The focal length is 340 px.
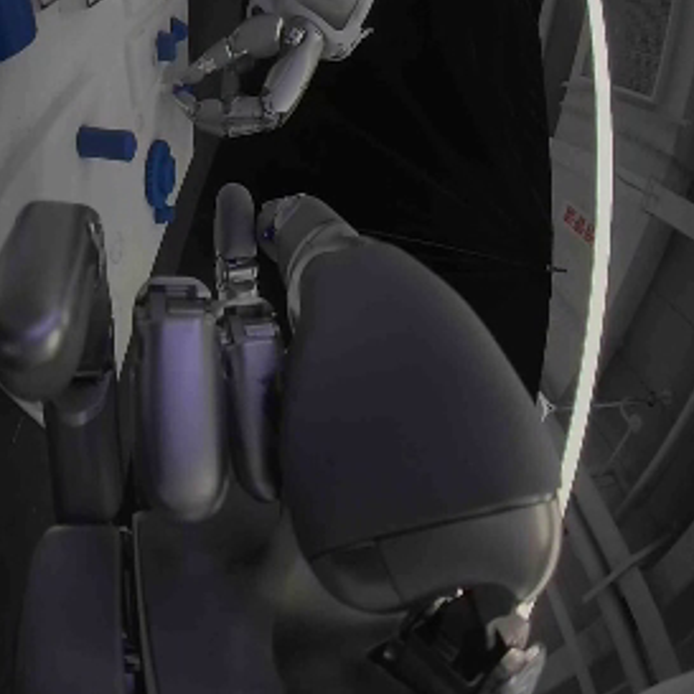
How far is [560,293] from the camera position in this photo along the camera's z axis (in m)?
2.679

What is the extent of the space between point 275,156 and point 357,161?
0.682 ft

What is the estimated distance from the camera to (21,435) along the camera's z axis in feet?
0.507

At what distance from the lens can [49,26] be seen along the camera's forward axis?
98mm

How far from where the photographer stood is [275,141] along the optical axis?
0.750 meters

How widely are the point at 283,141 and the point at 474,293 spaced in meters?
0.624

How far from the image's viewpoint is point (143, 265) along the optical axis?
313 mm

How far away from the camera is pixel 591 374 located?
1.553 metres

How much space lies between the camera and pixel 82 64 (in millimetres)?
137

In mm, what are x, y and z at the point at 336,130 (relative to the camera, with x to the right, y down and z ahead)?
(-19, -430, 786)

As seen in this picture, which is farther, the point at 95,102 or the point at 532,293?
the point at 532,293

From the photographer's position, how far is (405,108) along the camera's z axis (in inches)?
32.30

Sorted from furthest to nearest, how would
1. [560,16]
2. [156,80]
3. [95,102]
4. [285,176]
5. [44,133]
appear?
[560,16]
[285,176]
[156,80]
[95,102]
[44,133]

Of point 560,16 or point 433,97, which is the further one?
point 560,16

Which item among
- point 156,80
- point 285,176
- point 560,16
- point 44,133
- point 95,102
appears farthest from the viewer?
point 560,16

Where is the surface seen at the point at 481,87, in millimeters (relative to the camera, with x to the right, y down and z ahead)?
(430, -607, 878)

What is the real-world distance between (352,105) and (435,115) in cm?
24.7

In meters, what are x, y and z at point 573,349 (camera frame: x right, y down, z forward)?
(1.878, 0.085, 2.562)

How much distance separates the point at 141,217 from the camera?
0.933ft

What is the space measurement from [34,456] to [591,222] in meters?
3.190

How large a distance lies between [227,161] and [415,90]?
1.746ft

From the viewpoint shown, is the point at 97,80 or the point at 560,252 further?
the point at 560,252

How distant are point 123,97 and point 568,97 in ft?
11.963
